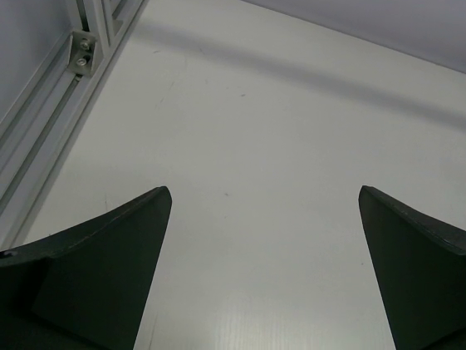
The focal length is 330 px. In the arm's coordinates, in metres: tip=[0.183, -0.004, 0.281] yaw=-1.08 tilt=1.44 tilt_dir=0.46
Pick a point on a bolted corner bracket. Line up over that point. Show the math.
Bolted corner bracket: at (80, 51)
Going straight down, the gripper lands at: (206, 290)
Error right in the image ≈ -0.204 m
Error up in the image ≈ 0.282 m
Image right, in the arm's axes = (cos(yaw), sin(yaw)) = (cos(-1.08), sin(-1.08)) = (0.471, -0.882)
Image up, in the arm's axes = (-sin(yaw), cos(yaw)) = (0.882, 0.471)
Move = error right × image right + error up × image up = -0.204 × (0.471, -0.882) + 0.282 × (0.882, 0.471) = (0.153, 0.313) m
Target = tip + move = (0.183, -0.004) + (0.153, 0.313) = (0.336, 0.309) m
Distance to move = √(0.153² + 0.313²) = 0.348 m
Lined up before the move (within 0.02 m)? 0.348 ≥ 0.02, so no
